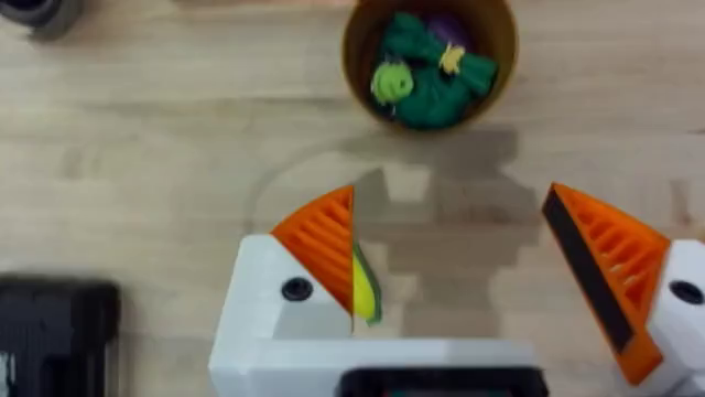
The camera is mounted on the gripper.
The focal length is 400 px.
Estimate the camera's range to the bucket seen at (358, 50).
around 37.2 centimetres
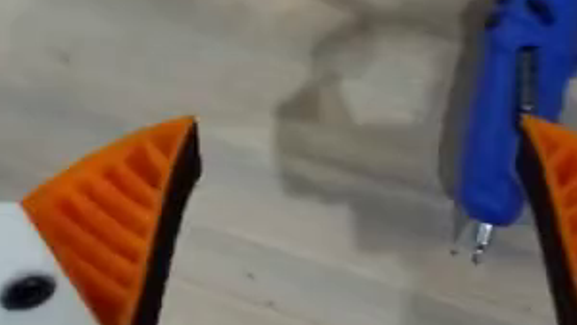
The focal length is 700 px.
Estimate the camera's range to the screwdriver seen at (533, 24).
around 34.5 centimetres
